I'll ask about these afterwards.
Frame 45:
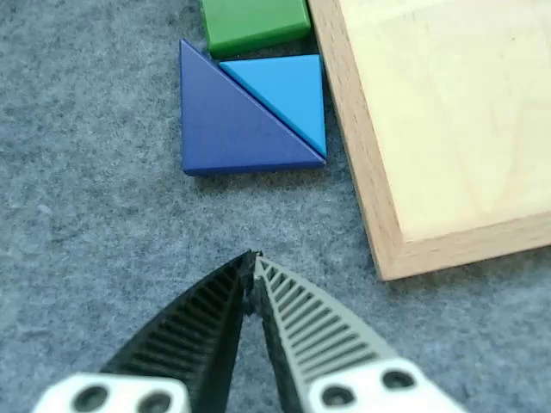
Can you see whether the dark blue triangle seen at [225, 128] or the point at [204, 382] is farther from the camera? the dark blue triangle seen at [225, 128]
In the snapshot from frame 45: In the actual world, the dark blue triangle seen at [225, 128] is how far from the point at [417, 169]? 0.064 meters
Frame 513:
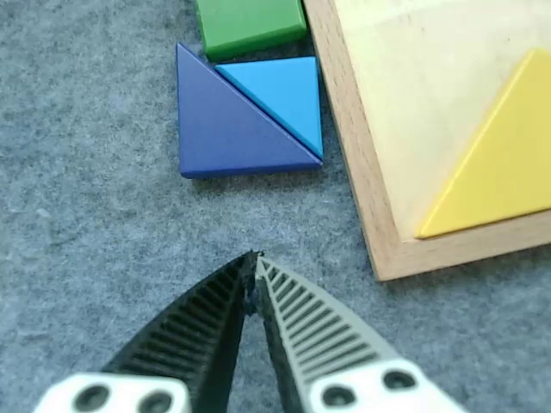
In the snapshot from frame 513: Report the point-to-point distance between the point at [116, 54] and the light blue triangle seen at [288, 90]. 0.068 meters
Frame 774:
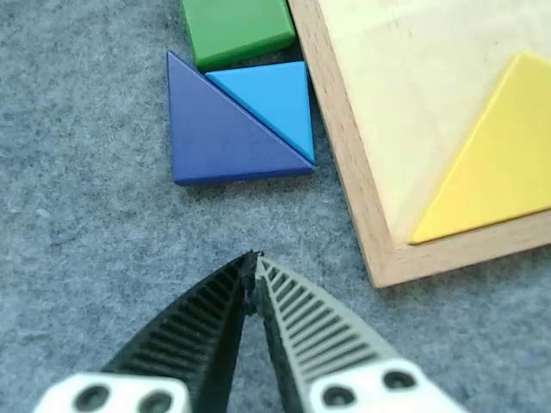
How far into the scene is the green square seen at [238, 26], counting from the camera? 0.130 meters
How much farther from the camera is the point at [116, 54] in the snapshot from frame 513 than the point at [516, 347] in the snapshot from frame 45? 0.023 meters
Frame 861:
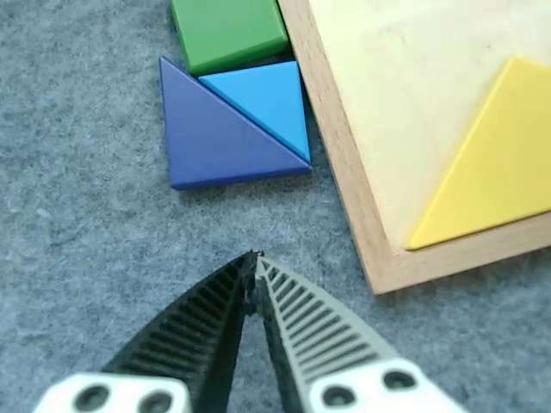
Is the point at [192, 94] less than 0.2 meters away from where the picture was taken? yes
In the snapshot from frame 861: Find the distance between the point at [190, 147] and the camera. 0.128 meters
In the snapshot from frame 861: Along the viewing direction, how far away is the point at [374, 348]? 0.082 meters
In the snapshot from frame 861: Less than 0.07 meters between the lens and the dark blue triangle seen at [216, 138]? no
